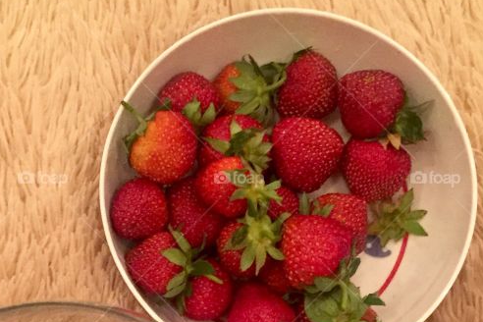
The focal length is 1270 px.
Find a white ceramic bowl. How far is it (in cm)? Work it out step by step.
Position in the image: (431, 174)
Edge pixels: (189, 34), (443, 298)
Span in pixels = sqrt((443 - 189)^2 + (298 - 34)^2) = 366 px
Physical span ≈ 14.7 cm
Distance from the camera = focal length * physical span / span in pixels = 1270 * 14.7 / 366 = 51.0 cm
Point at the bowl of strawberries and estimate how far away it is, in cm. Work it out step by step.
Position in the image: (288, 189)
Edge pixels: (107, 144), (469, 239)
Span in pixels = sqrt((469 - 107)^2 + (239 - 144)^2) = 374 px
Physical span ≈ 14.9 cm
Distance from the camera = focal length * physical span / span in pixels = 1270 * 14.9 / 374 = 50.6 cm
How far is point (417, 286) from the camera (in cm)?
52.0
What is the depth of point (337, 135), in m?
0.507
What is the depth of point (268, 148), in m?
0.499
